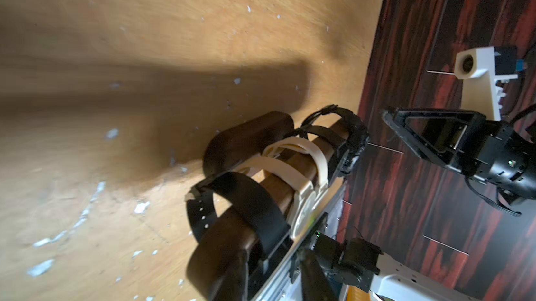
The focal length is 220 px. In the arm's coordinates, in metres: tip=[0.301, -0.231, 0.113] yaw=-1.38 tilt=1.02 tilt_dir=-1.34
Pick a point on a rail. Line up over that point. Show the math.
Rail: pixel (275, 295)
Going straight down, the gripper lands at: (236, 238)
Error right in the picture ≈ 0.169 m
Error up in the picture ≈ -0.352 m
Picture right, in the arm's axes = (cos(yaw), sin(yaw)) = (cos(-1.38), sin(-1.38)) = (0.190, -0.982)
Picture up, in the arm's axes = (-sin(yaw), cos(yaw)) = (0.982, 0.190)
Move = error right · picture right + error up · picture up = 0.169 · (0.190, -0.982) + (-0.352) · (0.982, 0.190) = (-0.314, -0.233) m
Target = tip + move = (0.301, -0.231) + (-0.314, -0.233) = (-0.013, -0.464) m
Distance to move = √((-0.314)² + (-0.233)²) = 0.391 m
Lined up to begin with (within 0.02 m)? 0.391 ≥ 0.02, so no
